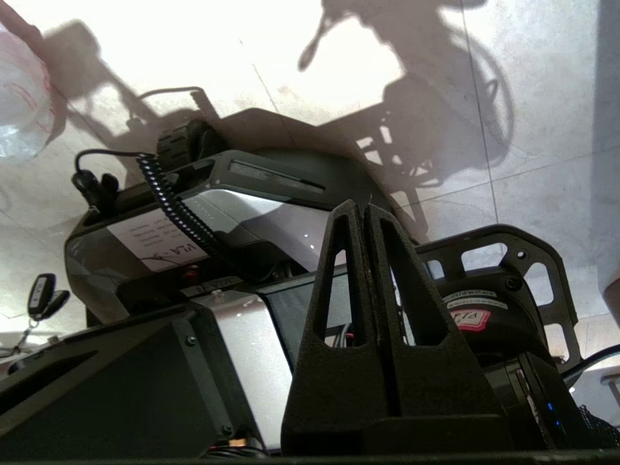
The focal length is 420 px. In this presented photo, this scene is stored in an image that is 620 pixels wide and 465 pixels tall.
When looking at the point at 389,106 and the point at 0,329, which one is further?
the point at 0,329

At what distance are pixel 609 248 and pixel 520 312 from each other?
728 mm

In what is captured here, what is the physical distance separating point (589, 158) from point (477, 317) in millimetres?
605

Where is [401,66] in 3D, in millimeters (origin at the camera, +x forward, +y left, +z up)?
(612, -135, 245)

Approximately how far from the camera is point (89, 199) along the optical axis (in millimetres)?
534

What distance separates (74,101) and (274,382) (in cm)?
57.8

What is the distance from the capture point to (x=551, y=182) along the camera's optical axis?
72.3 centimetres

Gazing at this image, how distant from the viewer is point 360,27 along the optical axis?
581mm

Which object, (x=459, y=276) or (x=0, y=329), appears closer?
(x=459, y=276)

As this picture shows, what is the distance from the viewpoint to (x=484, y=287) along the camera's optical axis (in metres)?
0.29

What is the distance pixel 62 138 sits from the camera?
73.1 centimetres

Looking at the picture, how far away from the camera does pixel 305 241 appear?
1.695 feet

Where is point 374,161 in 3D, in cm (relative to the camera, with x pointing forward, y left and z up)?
(72.4, -11.2, 12.3)

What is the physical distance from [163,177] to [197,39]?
0.26m

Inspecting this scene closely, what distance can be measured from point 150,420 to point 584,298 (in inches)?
37.69

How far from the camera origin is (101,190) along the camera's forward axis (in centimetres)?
53.6

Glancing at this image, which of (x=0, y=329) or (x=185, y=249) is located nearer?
(x=185, y=249)

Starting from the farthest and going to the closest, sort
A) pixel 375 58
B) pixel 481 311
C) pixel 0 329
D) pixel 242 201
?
pixel 0 329 → pixel 375 58 → pixel 242 201 → pixel 481 311

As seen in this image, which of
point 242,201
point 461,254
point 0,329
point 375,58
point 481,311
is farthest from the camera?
point 0,329

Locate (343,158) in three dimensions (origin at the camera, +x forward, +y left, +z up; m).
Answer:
(0.710, -0.057, 0.126)

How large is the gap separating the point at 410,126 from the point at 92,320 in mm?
610

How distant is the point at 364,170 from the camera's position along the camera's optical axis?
71.6 centimetres

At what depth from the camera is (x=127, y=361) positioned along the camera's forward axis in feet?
1.10
